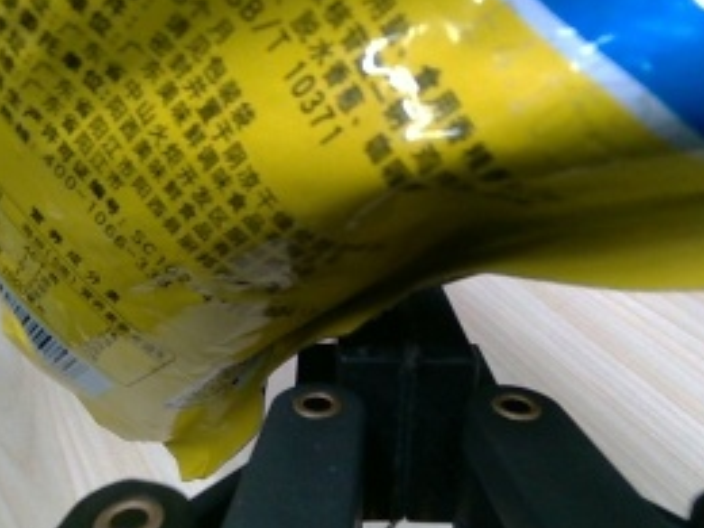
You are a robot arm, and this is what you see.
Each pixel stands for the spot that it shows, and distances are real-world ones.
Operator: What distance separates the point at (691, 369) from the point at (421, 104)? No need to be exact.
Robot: 0.29 meters
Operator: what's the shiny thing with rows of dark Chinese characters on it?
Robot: It's a yellow plastic package, likely a bag of a food product.
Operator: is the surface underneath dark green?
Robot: No, it's pale wood-look.
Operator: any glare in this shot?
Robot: Yes, there's a bright reflection on the shiny packaging near the top.
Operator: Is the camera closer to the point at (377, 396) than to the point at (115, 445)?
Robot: yep
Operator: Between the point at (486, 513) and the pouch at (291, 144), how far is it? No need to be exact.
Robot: 0.05 meters
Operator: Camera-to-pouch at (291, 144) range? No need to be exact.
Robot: 0.07 meters
